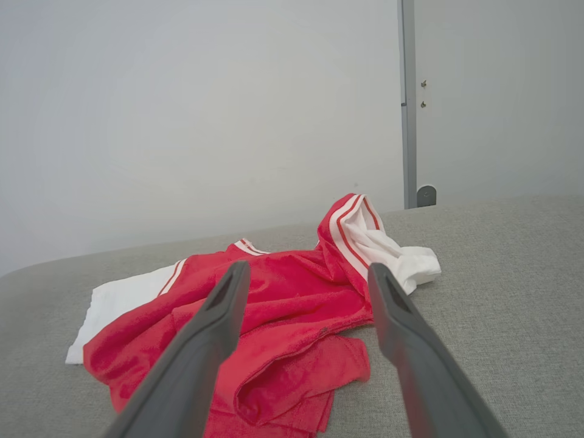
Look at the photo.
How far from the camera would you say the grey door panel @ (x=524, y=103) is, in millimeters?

543 millimeters

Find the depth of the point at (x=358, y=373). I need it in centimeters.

22.8 centimeters

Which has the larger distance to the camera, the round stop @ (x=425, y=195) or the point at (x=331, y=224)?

The round stop @ (x=425, y=195)

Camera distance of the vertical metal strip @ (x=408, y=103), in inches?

21.6 inches

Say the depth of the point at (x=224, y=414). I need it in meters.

0.225 meters

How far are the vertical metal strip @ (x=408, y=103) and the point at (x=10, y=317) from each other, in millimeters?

734 millimeters

